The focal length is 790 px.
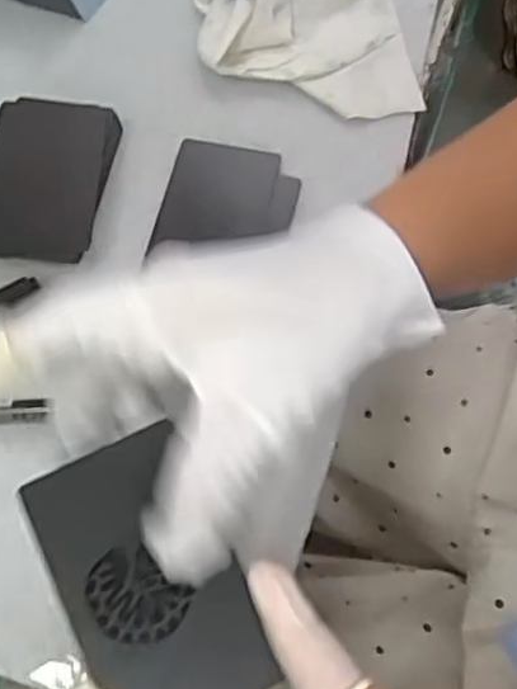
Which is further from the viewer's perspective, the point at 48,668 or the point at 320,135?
the point at 320,135

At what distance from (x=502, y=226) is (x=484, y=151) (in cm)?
3.6

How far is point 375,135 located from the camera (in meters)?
0.408

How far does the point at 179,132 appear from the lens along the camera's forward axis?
0.410m

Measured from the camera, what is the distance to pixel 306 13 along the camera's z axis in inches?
16.84

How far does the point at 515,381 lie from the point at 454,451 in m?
0.059

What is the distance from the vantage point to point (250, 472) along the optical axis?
9.35 inches

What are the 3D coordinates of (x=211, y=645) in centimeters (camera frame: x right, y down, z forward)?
(-1.5, 9.0, 25.4)

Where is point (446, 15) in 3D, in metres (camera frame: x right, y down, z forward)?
(0.111, -0.193, 0.448)

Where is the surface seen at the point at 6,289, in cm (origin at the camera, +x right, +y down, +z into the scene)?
(-11.8, -2.6, 36.9)

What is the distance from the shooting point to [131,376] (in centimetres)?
27.4

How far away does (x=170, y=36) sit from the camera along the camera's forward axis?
0.441 meters

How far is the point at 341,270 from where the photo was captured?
26.4 centimetres

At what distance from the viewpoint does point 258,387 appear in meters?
0.242

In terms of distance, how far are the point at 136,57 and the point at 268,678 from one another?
1.067 ft

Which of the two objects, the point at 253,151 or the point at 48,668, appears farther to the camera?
the point at 253,151

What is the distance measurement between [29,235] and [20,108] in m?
0.077

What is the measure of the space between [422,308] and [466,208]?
6.9 centimetres

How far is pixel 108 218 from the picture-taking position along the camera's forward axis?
1.293 feet

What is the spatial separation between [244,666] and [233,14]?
321mm
